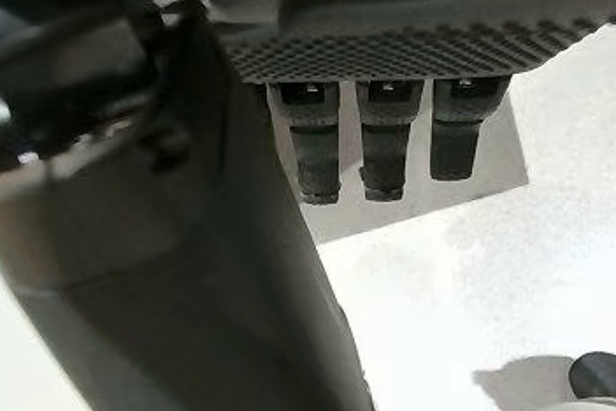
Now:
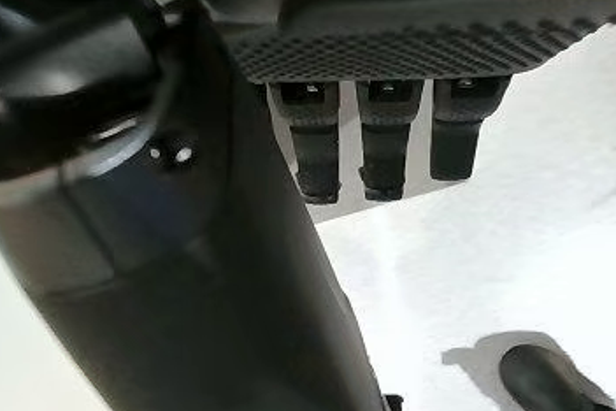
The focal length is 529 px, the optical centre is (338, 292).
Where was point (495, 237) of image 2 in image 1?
[559, 241]
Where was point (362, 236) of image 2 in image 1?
[414, 242]
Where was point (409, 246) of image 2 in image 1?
[467, 252]
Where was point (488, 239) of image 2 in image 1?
[551, 243]
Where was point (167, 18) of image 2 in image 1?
on the gripper
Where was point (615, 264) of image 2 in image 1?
out of view
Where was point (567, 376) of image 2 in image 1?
out of view
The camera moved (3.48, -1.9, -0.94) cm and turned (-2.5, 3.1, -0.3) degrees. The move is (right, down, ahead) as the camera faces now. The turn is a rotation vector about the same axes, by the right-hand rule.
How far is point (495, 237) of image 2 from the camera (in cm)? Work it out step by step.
Match in image 1: (559, 241)
Lens distortion: small
Without the rotation = (559, 241) rotated by (2.5, -3.1, 0.3) degrees = (527, 220)
Parallax in x = 527 - 495 = 32 px
Pixels from centre = 527 - 338 = 189 px
Depth = (focal length * move right - pixels from centre * move ahead) / parallax = (529 * 3.48 - 189 * (-0.94)) / 32 = (1840.92 - (-177.66)) / 32 = 2018.58 / 32 = 63.1 cm
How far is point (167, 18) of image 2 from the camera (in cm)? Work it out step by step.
Match in image 1: it moves with the camera, so can't triangulate
Estimated depth: about 5.2 cm
